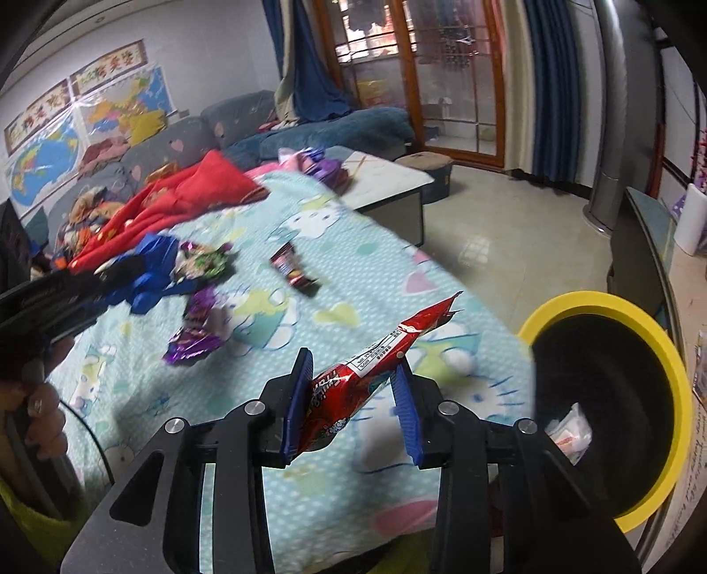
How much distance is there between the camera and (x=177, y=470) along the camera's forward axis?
46 millimetres

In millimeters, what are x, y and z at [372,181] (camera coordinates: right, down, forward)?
(66, -330, 776)

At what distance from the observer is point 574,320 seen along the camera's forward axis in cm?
23.2

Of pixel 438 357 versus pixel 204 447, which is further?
pixel 438 357

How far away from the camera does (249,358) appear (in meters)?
0.197

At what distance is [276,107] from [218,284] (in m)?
2.452

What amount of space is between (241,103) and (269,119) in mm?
380

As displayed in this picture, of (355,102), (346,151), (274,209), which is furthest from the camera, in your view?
(355,102)

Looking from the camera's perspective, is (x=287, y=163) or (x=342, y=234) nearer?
(x=342, y=234)

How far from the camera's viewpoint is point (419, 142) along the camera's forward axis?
2.111 m

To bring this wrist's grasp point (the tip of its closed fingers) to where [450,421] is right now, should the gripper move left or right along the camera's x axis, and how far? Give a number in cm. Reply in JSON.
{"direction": "right", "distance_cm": 2.9}

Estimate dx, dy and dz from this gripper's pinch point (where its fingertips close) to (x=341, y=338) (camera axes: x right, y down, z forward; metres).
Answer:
(-0.008, -0.002, 0.061)

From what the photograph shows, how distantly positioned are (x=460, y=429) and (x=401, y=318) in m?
0.134

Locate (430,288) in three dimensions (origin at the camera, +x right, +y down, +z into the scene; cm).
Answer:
(6.5, -0.1, 21.7)

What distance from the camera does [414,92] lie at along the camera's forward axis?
178.6 centimetres

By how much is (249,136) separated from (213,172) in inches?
96.36

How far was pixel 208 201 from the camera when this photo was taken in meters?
0.455

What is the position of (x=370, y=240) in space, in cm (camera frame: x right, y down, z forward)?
(2.1, -5.2, 27.9)

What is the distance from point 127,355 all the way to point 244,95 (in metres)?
3.106

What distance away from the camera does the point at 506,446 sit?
0.060m

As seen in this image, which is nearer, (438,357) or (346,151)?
(438,357)

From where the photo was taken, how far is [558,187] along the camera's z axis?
140.0 centimetres

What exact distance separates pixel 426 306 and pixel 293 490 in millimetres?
158

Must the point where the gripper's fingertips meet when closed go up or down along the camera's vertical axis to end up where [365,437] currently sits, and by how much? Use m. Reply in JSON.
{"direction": "down", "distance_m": 0.047}

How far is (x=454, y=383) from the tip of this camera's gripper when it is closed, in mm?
68

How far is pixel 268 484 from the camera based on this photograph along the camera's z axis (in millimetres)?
117

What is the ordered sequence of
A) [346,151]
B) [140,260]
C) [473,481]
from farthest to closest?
[346,151]
[140,260]
[473,481]
